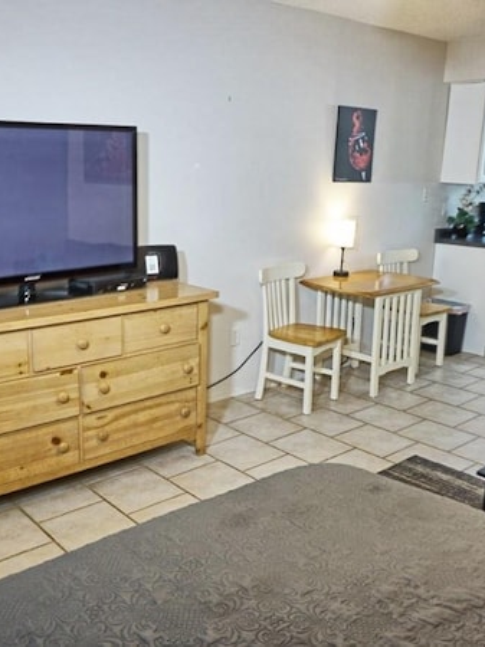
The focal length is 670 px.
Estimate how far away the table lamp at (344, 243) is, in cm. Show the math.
Endpoints: (346, 218), (339, 277)
Physical size ~ 40.5 cm
Size in pixels = sqrt((346 - 339)**2 + (277 - 218)**2) = 59 px
Distance from the camera = focal length * physical size / size in pixels = 670 * 40.5 / 59 = 459.9 cm
